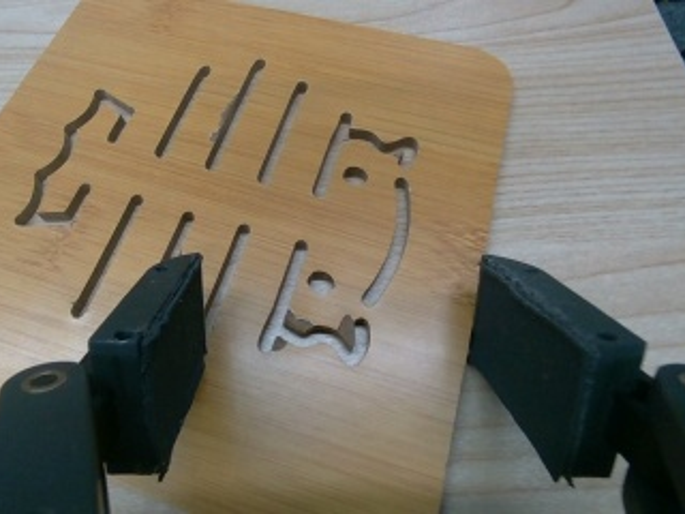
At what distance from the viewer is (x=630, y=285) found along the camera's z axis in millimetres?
118

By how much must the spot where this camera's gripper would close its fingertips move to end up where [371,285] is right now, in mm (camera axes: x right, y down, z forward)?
(9, 0, 1)

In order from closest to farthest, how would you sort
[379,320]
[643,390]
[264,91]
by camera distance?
[643,390]
[379,320]
[264,91]

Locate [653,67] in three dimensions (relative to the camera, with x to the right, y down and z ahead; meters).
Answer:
(0.093, -0.057, 0.148)

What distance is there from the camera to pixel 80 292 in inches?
4.27

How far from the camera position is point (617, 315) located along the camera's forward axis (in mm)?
115

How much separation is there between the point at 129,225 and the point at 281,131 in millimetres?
50

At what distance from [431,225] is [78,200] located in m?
0.095

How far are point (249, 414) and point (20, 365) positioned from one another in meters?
0.053

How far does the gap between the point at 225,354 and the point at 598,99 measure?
127 mm

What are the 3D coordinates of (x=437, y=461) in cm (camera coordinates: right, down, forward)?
(1.9, 4.2, 9.7)

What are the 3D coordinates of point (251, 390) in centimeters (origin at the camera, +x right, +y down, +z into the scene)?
(-2.0, 3.0, 10.2)

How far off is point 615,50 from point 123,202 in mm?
153

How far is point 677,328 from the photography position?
11.4 centimetres

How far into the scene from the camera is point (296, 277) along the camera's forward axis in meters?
0.114

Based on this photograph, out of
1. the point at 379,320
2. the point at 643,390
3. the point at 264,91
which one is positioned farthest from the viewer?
the point at 264,91

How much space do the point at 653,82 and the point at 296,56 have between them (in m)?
0.106

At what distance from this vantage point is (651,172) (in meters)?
0.132

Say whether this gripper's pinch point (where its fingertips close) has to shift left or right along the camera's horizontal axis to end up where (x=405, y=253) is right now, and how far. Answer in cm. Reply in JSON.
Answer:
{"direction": "right", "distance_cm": 1.7}

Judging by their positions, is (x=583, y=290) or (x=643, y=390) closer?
(x=643, y=390)

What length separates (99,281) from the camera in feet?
0.363

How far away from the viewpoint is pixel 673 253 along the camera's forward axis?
0.400ft

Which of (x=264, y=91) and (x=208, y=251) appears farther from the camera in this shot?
(x=264, y=91)

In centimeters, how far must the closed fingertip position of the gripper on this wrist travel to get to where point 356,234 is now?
1.5

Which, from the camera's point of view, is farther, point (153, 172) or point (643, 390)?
point (153, 172)

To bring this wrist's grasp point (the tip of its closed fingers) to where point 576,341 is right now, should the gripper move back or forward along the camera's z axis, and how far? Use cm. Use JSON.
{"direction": "back", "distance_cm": 4.6}

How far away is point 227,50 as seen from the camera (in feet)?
0.467
